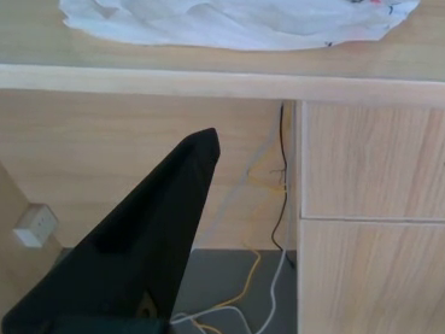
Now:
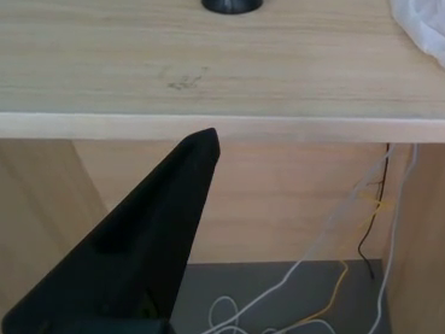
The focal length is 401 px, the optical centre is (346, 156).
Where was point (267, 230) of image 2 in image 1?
hidden
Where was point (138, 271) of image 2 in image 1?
on the gripper
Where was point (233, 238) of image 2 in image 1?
hidden
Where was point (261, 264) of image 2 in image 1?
hidden
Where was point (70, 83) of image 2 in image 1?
out of view
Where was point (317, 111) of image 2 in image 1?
out of view
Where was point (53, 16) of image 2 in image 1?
out of view
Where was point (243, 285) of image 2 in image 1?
hidden
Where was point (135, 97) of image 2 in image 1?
out of view
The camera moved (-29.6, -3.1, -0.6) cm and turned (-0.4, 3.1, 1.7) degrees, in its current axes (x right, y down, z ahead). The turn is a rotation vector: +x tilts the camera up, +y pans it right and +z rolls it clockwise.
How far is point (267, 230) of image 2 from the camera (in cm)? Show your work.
Match in image 1: hidden, so can't triangulate
Estimated depth ≈ 111.5 cm
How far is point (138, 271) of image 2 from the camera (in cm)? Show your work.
Match in image 1: it moves with the camera, so can't triangulate
Estimated depth ≈ 7.8 cm
